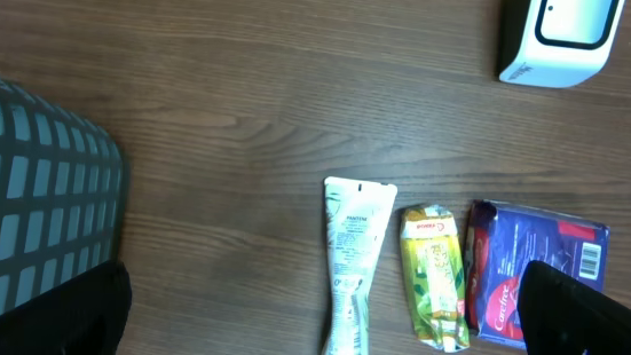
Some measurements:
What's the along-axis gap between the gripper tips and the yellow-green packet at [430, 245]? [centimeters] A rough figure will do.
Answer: ~22 cm
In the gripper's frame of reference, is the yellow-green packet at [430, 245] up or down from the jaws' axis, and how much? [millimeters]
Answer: 172 mm down
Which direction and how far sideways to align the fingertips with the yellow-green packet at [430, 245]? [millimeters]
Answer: 109 mm right
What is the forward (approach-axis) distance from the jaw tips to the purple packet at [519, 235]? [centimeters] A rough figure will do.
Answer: ~21 cm
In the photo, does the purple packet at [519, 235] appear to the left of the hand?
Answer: nope
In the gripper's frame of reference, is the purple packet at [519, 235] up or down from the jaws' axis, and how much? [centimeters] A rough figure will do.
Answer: 15 cm down
